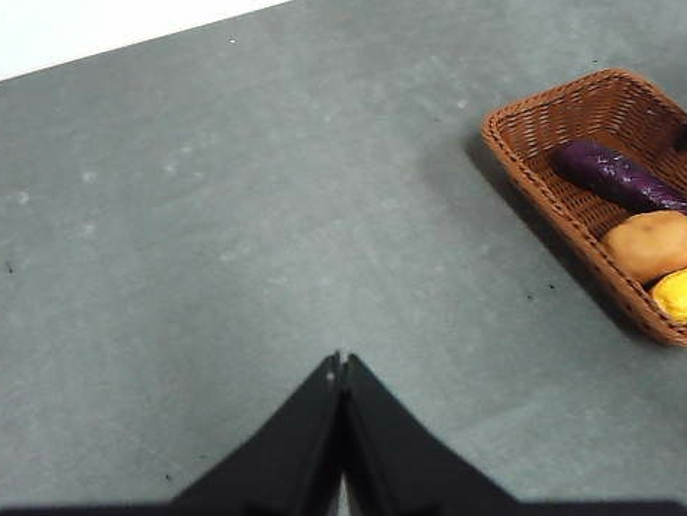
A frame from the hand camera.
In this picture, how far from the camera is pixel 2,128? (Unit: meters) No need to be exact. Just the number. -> 0.72
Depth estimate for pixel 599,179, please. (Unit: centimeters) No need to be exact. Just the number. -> 63
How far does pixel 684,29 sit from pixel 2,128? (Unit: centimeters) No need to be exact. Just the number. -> 82
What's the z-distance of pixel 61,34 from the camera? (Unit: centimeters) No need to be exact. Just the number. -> 75
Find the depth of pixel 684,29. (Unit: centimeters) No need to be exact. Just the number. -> 82
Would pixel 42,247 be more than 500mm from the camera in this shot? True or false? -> True
